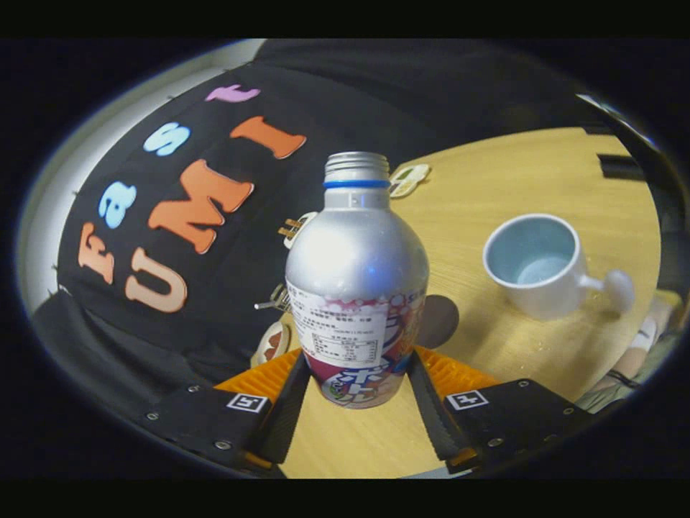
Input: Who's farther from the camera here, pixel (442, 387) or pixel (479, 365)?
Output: The more distant is pixel (479, 365).
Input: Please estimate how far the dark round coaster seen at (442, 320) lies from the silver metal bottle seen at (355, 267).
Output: They're about 0.200 metres apart.
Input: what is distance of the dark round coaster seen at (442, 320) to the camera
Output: About 0.236 metres.
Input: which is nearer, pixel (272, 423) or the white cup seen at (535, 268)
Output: Looks like pixel (272, 423).
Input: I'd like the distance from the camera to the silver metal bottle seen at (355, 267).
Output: Around 0.081 metres.
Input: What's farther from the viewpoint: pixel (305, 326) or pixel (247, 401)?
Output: I'd go with pixel (305, 326).
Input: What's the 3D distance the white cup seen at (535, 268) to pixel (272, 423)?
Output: It comes to 0.225 metres.
